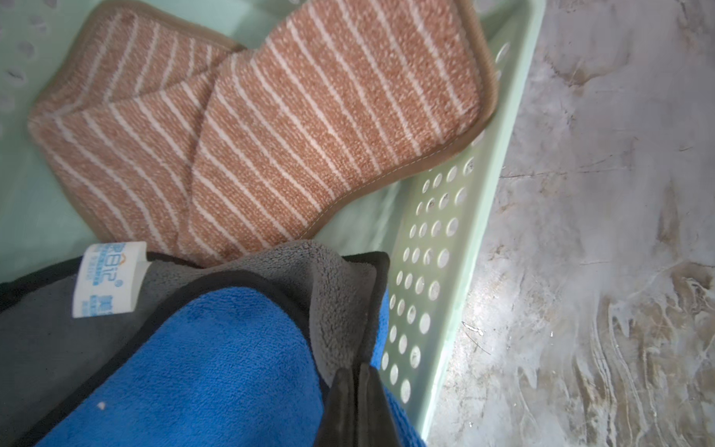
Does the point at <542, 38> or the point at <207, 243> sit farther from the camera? The point at <542, 38>
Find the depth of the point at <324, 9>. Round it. 11 cm
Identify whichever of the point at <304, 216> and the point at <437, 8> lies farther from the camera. The point at <304, 216>
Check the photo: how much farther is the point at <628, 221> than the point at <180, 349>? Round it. 8 cm
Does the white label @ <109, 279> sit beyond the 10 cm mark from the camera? Yes
